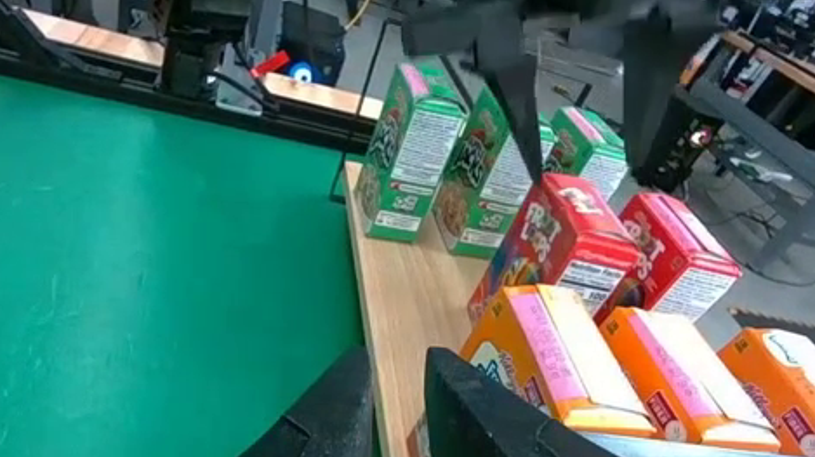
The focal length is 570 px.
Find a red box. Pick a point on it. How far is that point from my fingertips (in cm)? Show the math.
Where the fingertips would meet: pixel (412, 379), depth ≈ 10.9 cm
Red box: pixel (565, 247), depth ≈ 31.9 cm
Ahead = object depth - fingertip depth = 31.9 - 10.9 = 21.0 cm
Right of the fingertips ≈ 10.7 cm
Down from the fingertips ≈ -3.8 cm
Straight-line distance = √(ahead² + right² + down²) = √(21.0² + 10.7² + (-3.8)²) = 23.9 cm
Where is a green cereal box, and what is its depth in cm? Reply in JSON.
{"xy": [419, 125], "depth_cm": 39.4}
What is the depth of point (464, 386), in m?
0.087
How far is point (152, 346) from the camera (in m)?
0.370
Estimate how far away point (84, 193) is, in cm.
46.5
